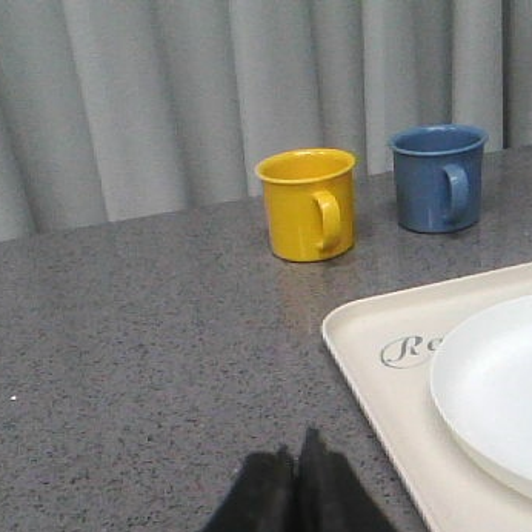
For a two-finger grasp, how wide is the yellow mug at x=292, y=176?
6.9 cm
